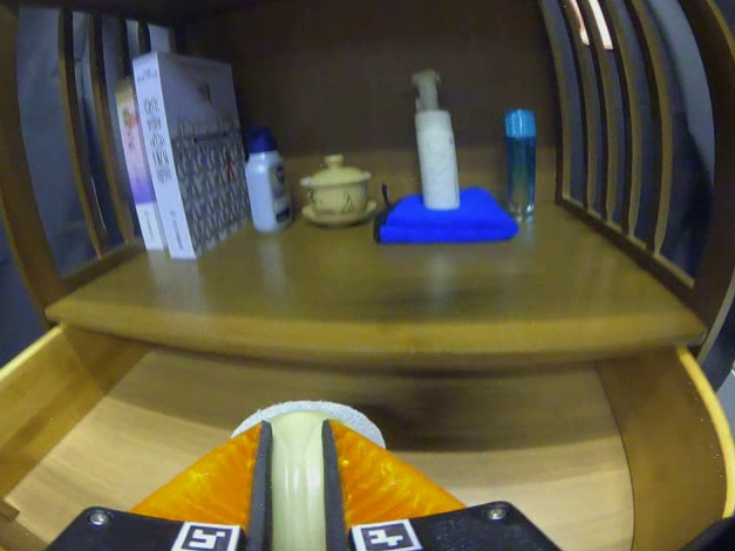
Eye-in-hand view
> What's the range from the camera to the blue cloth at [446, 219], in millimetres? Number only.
366
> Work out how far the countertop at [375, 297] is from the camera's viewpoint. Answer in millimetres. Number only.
270
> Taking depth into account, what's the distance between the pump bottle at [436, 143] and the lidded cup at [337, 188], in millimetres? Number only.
128
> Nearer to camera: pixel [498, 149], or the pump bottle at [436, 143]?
pump bottle at [436, 143]
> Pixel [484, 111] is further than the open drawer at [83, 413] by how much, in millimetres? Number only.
176
